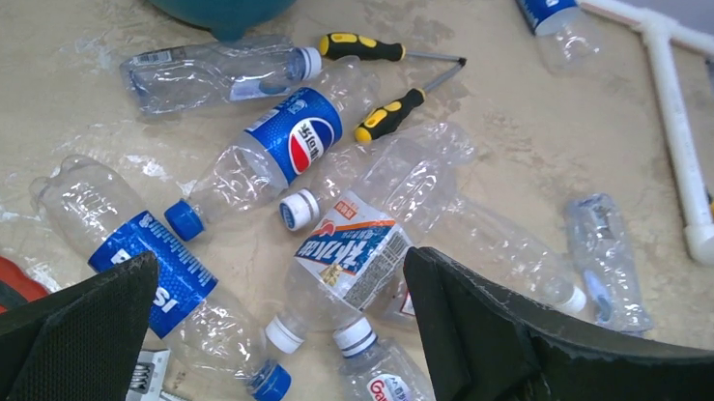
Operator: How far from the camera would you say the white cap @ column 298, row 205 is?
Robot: 35 cm.
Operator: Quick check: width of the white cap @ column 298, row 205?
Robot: 3 cm.
